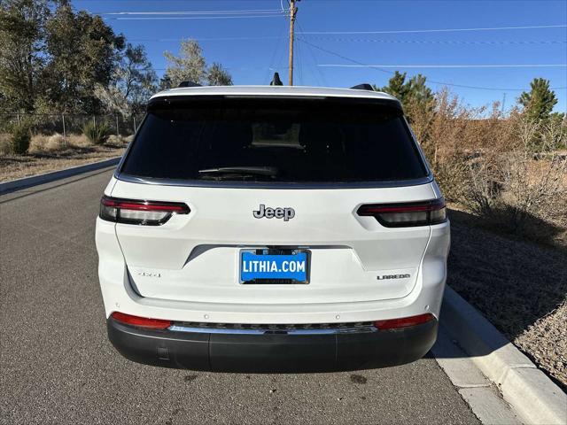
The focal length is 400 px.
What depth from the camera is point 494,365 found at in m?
2.66

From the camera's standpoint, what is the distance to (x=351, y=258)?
2061 mm

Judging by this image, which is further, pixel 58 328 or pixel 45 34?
pixel 45 34

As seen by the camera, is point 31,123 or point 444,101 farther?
point 31,123

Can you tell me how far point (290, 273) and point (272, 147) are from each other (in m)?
0.78

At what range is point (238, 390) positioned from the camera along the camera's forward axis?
100 inches

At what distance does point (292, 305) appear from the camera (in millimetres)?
2059

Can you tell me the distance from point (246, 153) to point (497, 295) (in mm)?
2882

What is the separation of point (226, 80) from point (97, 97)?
846 inches

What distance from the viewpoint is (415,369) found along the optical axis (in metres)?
2.80

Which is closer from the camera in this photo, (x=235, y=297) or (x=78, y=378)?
(x=235, y=297)

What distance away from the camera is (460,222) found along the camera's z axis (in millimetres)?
6766

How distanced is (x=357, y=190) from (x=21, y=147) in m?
17.9

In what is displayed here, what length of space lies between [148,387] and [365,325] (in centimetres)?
147

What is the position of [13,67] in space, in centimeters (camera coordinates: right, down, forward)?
(-2021, -1085, 3006)

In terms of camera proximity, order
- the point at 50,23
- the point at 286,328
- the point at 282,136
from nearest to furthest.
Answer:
the point at 286,328, the point at 282,136, the point at 50,23

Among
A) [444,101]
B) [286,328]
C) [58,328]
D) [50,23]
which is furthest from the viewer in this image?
[50,23]

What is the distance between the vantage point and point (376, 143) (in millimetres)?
2254

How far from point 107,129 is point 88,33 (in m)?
13.4

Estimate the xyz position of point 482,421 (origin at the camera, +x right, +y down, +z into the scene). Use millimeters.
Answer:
(1132, 1193, 2285)

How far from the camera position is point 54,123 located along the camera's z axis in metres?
24.5

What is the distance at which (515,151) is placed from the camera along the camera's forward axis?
6777 mm

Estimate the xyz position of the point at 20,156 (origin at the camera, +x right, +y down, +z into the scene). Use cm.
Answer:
(-1049, -225, 1603)
